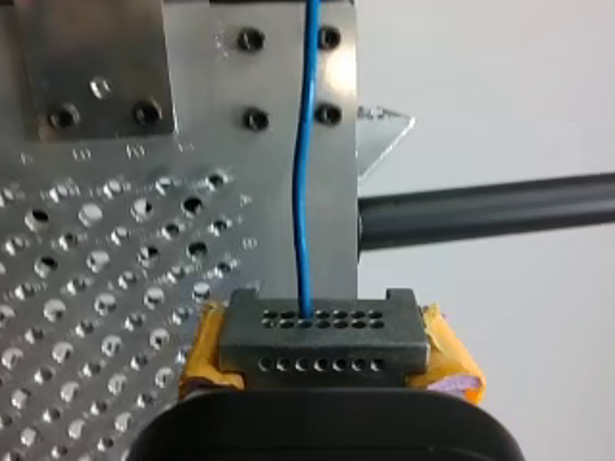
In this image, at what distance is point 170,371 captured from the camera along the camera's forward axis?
0.261 m

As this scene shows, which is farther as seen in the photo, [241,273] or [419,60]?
[419,60]

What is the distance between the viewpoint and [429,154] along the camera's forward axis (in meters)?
0.307

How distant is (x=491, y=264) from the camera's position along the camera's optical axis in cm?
32.1

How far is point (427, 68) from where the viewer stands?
0.976ft

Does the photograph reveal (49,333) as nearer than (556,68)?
Yes

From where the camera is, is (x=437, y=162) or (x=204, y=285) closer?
(x=204, y=285)

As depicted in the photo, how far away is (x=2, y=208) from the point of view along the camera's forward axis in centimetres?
22.6

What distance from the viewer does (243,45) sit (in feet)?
0.747

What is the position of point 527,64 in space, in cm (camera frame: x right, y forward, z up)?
(11.6, 30.9, 8.8)

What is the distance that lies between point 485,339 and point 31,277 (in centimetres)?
24.2

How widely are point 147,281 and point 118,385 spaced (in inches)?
2.02

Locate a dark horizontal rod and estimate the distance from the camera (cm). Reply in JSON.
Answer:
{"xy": [539, 204], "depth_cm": 31.3}

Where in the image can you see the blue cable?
(300,193)

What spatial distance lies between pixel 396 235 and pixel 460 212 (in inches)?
1.46

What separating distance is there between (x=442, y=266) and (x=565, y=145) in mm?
98

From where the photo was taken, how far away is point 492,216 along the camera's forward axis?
1.007ft

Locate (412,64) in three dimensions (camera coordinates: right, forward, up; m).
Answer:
(0.053, 0.295, 0.084)

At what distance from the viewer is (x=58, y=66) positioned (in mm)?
213
